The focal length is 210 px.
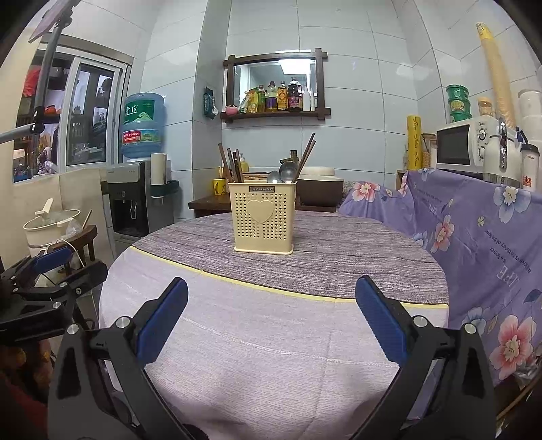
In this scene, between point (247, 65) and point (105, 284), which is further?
point (247, 65)

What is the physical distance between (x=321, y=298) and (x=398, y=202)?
83.8 cm

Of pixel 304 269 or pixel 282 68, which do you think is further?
pixel 282 68

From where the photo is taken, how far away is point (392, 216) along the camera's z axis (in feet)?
2.84

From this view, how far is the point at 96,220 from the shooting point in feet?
2.94

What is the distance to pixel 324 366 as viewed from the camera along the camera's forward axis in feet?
0.55

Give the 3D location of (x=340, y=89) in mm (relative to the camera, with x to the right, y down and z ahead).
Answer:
(487, -907, 1205)

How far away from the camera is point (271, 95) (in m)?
1.24

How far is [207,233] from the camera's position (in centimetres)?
59.2

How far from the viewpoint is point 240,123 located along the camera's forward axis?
1.41 metres

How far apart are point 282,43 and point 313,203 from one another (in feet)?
4.23

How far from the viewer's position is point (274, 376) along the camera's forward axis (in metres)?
0.16

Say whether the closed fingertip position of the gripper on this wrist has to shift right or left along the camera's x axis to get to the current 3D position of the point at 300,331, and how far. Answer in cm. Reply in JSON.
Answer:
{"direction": "right", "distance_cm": 3.4}

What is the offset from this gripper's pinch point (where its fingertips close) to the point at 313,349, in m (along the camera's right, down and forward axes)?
(0.045, 0.109, 0.065)

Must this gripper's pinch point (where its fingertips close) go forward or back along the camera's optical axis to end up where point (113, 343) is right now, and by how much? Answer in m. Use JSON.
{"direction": "back", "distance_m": 0.082}

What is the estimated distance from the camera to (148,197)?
97.1 cm

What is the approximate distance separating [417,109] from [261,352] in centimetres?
171.4

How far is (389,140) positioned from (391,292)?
1315 mm

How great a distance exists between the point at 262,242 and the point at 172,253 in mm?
215

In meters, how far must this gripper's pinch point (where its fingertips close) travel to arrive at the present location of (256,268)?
0.27

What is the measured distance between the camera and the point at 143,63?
3.286 ft

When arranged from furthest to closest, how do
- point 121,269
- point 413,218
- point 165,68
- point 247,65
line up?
point 247,65
point 165,68
point 413,218
point 121,269

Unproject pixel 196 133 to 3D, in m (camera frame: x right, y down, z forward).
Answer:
(-0.450, -0.509, 1.124)

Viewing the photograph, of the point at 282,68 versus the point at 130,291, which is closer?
the point at 130,291

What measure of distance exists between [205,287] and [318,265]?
0.22 metres

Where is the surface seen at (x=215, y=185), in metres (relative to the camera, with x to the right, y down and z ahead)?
(-0.371, -0.214, 1.330)

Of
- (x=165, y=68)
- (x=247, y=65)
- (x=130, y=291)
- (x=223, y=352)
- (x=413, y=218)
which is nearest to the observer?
(x=223, y=352)
